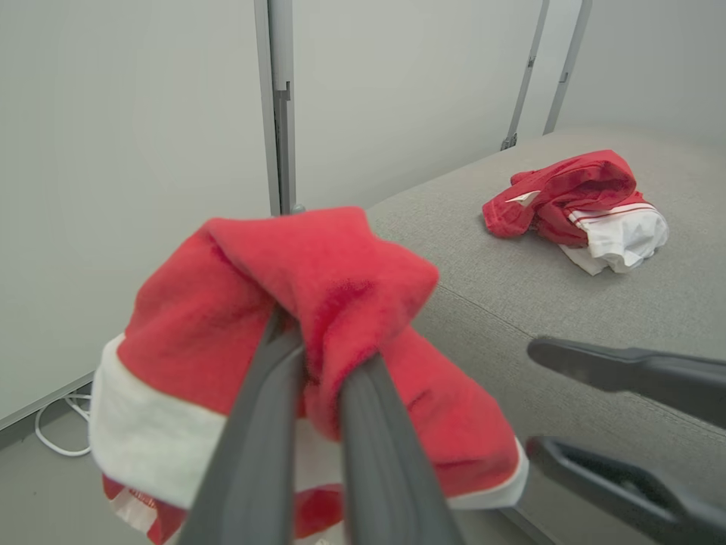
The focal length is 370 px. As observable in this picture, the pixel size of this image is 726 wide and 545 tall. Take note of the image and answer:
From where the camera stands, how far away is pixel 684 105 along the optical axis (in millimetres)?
1090

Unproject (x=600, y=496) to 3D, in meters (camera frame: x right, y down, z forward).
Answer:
(0.057, 0.054, 0.094)

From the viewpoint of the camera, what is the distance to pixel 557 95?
1.320m

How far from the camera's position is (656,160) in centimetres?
78.3

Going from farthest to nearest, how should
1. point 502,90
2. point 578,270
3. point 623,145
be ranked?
point 502,90, point 623,145, point 578,270

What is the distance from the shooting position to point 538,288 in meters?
0.427

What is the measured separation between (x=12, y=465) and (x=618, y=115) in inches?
68.81

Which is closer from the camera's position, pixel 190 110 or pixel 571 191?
pixel 571 191

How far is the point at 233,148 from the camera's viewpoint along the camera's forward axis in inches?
25.31

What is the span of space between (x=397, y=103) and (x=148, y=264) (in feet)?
2.261

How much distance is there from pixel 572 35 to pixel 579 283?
117.6 cm

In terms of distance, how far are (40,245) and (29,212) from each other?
51 millimetres

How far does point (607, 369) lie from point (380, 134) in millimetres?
887

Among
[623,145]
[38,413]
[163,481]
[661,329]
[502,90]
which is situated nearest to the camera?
[163,481]

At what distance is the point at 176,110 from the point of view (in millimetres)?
539

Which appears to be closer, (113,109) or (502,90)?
(113,109)

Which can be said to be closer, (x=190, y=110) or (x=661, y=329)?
(x=661, y=329)

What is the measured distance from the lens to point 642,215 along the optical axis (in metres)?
0.431

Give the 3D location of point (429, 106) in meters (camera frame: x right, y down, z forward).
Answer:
(0.184, -0.461, 1.026)

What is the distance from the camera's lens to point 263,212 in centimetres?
75.5

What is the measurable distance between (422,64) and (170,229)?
72.5 centimetres

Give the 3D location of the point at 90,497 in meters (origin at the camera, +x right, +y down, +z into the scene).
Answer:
(-0.415, 0.346, 0.520)

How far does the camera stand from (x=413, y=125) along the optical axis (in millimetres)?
1008
